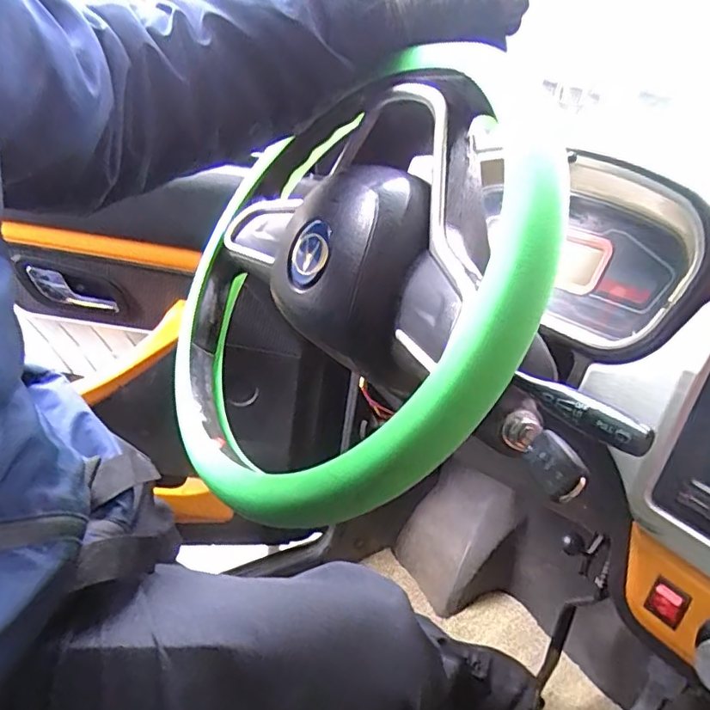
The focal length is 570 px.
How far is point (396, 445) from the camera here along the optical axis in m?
0.30

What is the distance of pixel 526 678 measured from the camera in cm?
80.5

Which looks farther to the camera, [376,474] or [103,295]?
[103,295]

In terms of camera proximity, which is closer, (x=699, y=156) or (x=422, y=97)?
(x=422, y=97)

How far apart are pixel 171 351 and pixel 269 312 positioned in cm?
16.4

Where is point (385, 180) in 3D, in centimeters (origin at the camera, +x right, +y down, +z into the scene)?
(2.1, -11.9, 38.5)

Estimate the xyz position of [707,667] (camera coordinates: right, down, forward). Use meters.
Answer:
(0.233, 0.206, 0.373)

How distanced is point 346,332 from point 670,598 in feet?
1.06

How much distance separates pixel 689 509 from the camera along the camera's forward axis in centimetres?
41.7

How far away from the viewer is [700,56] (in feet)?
1.40

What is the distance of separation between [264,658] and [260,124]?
39.2 centimetres

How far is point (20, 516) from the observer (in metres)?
0.28

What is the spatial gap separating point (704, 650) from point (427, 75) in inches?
16.89

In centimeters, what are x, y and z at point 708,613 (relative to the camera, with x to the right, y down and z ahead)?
(25.9, 18.9, 41.3)

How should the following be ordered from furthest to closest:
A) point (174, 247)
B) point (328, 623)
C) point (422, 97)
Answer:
1. point (174, 247)
2. point (328, 623)
3. point (422, 97)

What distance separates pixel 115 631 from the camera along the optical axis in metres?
0.41

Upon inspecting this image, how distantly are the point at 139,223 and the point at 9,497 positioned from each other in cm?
53.1

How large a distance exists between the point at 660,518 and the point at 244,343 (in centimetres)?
60.1

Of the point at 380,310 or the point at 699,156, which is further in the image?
the point at 699,156

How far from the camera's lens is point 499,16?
42.0cm

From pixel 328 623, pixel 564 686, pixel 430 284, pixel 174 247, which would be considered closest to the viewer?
pixel 430 284

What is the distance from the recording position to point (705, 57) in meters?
0.42

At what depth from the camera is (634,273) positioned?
0.51 meters
